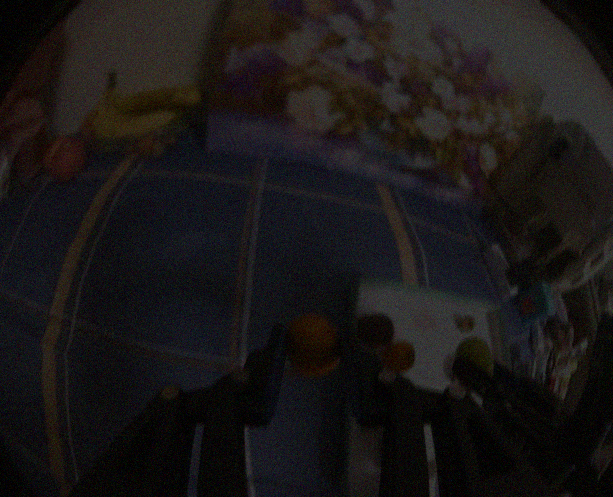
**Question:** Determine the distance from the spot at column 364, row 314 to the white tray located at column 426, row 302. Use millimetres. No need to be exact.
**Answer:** Straight line: 111 mm.

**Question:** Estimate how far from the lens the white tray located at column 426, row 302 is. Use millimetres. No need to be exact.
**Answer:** Depth: 284 mm.

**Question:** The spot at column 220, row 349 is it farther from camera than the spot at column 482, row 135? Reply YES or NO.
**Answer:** NO

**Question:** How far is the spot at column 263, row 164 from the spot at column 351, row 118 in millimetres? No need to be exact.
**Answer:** They're about 150 mm apart.

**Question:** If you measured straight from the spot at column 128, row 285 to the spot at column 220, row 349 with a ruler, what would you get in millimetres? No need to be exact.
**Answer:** ~120 mm

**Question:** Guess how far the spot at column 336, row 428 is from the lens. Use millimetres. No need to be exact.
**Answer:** Looks like 188 mm.

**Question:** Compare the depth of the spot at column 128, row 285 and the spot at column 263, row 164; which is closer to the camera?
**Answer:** The spot at column 128, row 285, I think.

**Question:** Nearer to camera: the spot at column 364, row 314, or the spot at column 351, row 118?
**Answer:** Looks like the spot at column 364, row 314.

